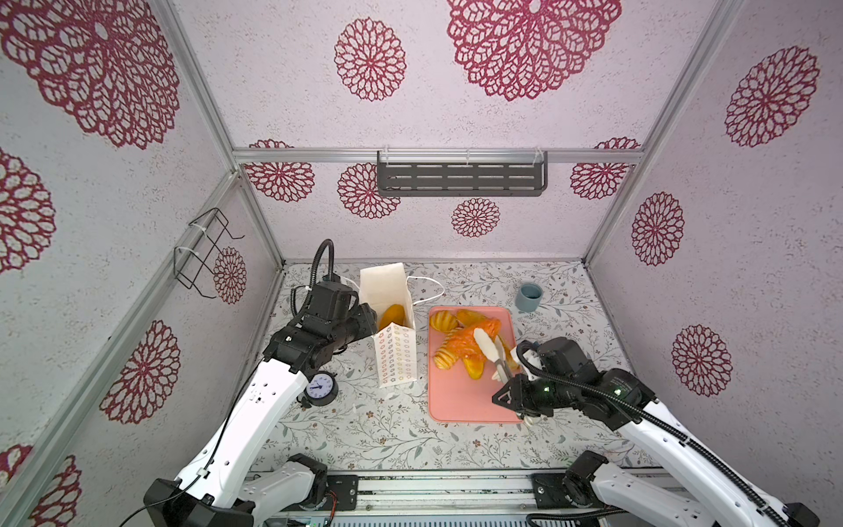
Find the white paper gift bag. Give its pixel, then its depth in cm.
(395, 346), 80.1 cm
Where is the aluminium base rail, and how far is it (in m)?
(550, 491), 0.751 m
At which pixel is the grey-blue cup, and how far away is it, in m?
(528, 297), 1.049 m
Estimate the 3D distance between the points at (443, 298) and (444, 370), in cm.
27.9
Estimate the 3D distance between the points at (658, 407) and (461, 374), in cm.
51.0
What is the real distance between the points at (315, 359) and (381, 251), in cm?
81.1
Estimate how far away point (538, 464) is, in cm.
79.8
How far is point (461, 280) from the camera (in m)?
1.18
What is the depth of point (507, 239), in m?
1.22
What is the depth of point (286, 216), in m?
1.12
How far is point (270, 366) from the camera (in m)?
0.47
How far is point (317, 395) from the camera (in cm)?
87.7
